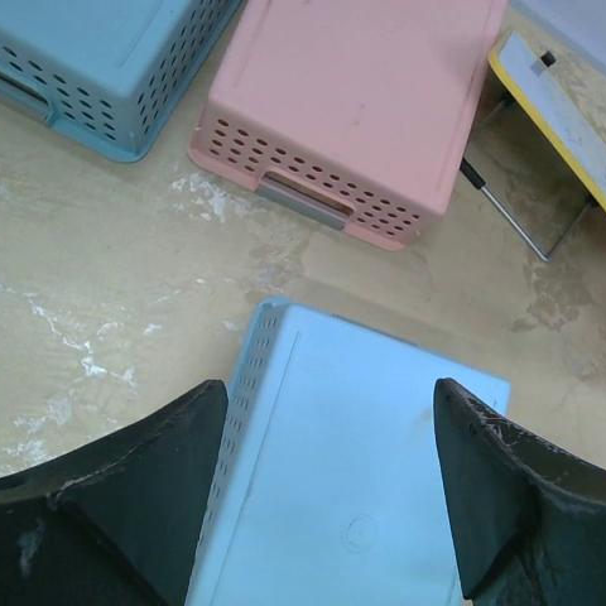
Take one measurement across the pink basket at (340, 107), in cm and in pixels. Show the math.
Actual size ≈ 19.1 cm
Opposite edges: (223, 59), (467, 131)
Apparent size = sqrt((467 - 223)^2 + (131 - 59)^2) = 254 px
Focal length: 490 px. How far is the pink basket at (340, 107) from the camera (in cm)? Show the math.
Depth = focal length * actual size / apparent size = 490 * 19.1 / 254 = 36.8 cm
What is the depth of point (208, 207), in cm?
39.6
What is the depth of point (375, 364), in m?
0.346
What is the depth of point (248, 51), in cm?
33.1
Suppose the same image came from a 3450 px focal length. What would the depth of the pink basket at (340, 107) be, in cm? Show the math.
Depth = focal length * actual size / apparent size = 3450 * 19.1 / 254 = 259.4 cm
